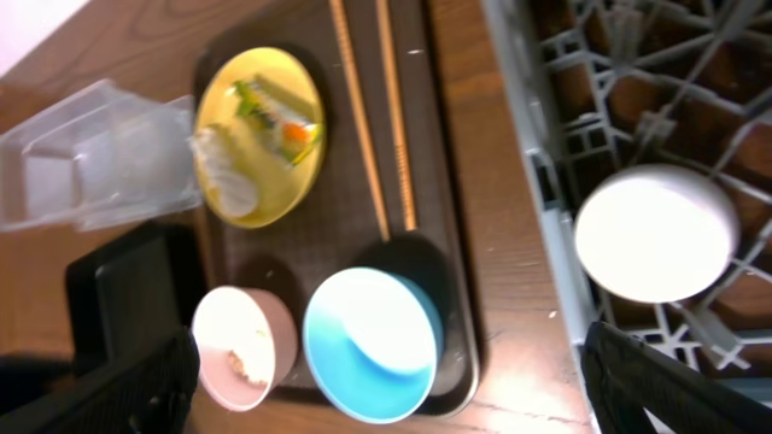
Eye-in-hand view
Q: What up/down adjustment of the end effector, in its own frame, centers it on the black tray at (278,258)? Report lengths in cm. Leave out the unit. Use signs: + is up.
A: -14.1
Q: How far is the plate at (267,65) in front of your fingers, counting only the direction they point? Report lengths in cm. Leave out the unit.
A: 35.4
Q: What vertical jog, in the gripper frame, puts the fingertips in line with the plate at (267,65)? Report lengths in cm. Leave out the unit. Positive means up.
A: 4.5
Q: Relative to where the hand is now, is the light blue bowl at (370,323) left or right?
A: left
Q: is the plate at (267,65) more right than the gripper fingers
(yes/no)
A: No
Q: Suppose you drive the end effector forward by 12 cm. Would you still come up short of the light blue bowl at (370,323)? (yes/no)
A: Yes
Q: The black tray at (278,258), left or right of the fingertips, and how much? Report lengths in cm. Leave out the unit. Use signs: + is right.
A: -11.1
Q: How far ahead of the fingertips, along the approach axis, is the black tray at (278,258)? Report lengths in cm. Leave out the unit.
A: 28.2
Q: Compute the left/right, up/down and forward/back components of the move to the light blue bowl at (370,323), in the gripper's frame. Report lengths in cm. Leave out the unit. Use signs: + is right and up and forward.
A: -1.2, -16.2, 20.5
